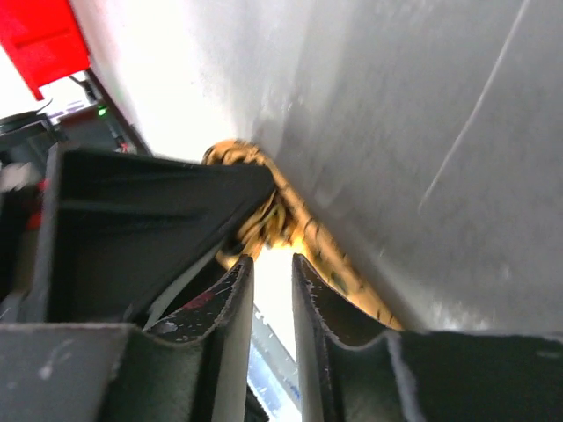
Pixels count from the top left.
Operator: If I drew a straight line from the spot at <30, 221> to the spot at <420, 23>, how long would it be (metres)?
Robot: About 0.123 metres.
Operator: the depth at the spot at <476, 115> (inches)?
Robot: About 2.6 inches.
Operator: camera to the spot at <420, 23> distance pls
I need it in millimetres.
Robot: About 66 millimetres.
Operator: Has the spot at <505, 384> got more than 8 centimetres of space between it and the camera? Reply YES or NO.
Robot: NO.
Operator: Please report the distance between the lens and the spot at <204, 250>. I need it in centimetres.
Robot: About 12.2 centimetres.
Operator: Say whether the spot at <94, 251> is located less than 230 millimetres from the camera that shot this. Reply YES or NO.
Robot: YES.
